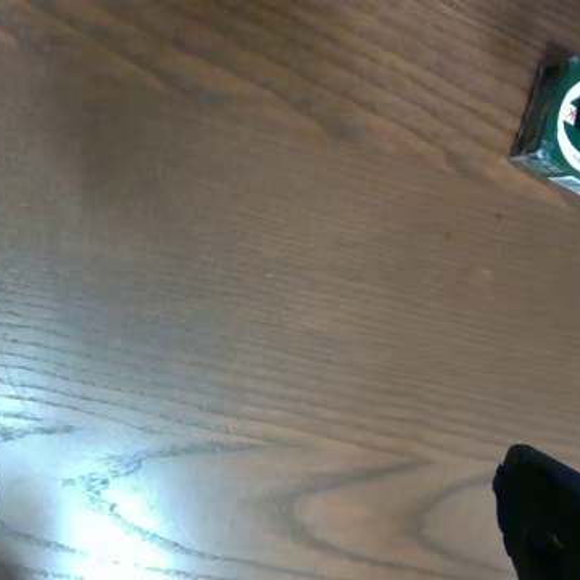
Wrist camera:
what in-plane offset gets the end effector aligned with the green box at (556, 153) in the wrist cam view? right 18.6 cm; up 1.1 cm
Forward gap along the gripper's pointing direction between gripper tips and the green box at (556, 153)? 24.0 cm
